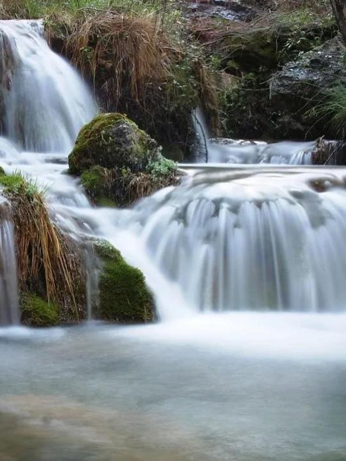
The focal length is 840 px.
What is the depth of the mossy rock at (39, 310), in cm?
619.1
